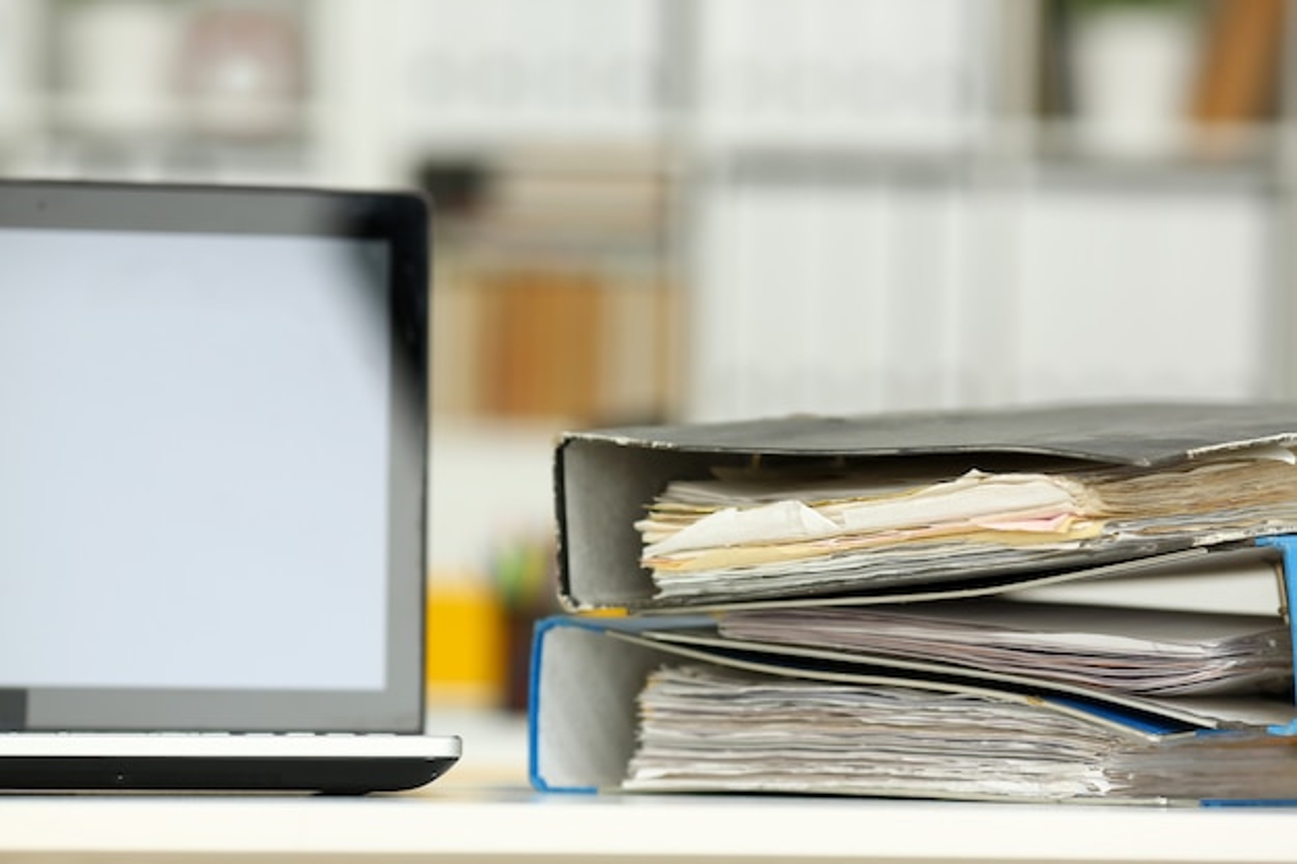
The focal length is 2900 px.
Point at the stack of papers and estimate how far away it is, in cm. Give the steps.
Pixel: (1051, 641)
Opposite edges: (719, 624), (1291, 657)
Apparent size = sqrt((1291 - 719)^2 + (657 - 624)^2) = 573 px
True size ≈ 19.8 cm
Depth = focal length * true size / apparent size = 2900 * 19.8 / 573 = 100.2 cm
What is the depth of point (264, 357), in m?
1.02
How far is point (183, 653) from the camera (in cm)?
100.3
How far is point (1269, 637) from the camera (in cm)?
101.1
